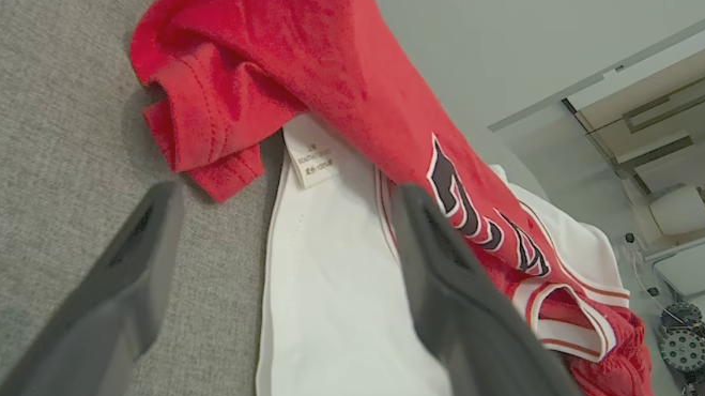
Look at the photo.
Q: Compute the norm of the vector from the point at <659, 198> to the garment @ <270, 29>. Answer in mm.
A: 4999 mm
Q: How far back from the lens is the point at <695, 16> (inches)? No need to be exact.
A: The camera is 33 in from the point at <695, 16>.
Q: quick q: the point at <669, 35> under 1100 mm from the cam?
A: Yes.
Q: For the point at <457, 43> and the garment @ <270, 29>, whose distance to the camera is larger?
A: The point at <457, 43> is more distant.
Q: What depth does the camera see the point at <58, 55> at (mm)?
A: Approximately 153 mm.
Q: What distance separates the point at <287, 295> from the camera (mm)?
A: It's 197 mm away.
